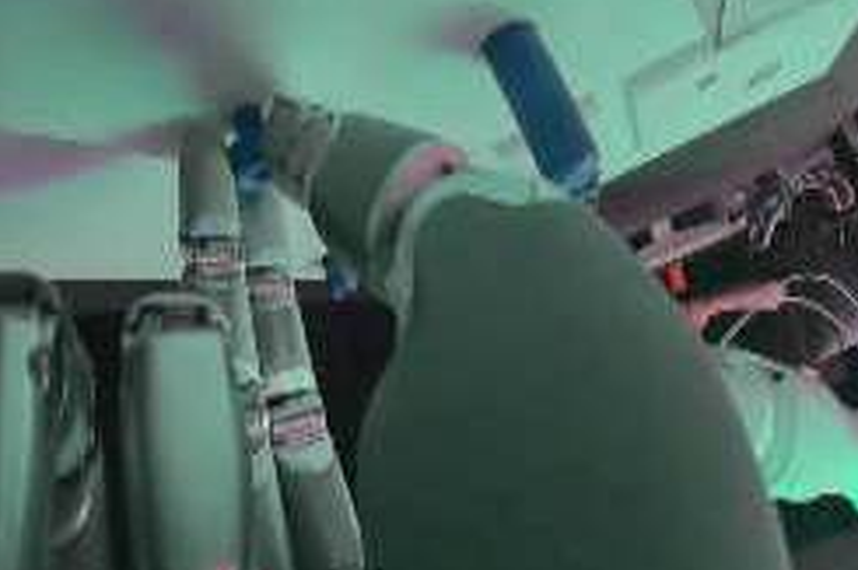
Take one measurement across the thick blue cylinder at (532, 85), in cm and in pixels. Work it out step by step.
True size ≈ 4.7 cm
Opposite edges: (504, 25), (585, 195)
Size in the image = sqrt((585 - 504)^2 + (195 - 25)^2) = 188 px
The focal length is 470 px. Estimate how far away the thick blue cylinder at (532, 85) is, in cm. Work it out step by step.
Distance = focal length * true size / size in the image = 470 * 4.7 / 188 = 11.8 cm
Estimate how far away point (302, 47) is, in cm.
11.9
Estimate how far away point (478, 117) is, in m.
0.189
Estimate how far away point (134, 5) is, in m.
0.085
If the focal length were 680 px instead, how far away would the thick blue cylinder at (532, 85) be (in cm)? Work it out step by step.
Distance = focal length * true size / size in the image = 680 * 4.7 / 188 = 17.0 cm
